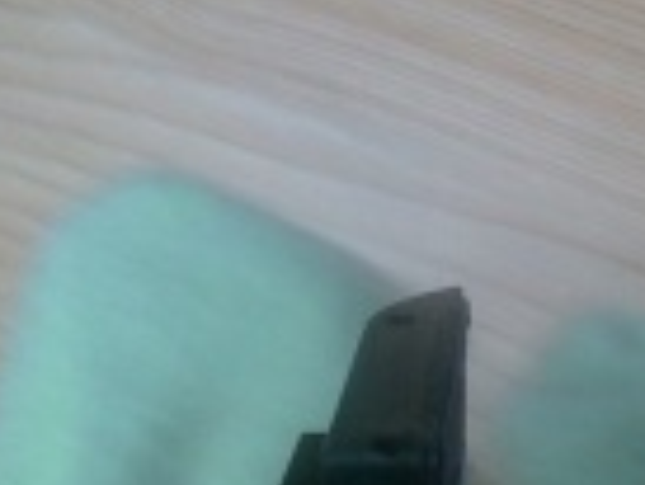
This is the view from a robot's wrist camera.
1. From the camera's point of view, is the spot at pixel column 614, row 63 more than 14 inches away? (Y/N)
N
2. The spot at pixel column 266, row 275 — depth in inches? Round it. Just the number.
7
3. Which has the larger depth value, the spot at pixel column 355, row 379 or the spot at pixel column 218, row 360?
spot at pixel column 218, row 360
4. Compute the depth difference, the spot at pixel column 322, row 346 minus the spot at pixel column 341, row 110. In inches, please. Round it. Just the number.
-2
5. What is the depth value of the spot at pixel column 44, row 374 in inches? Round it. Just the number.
7
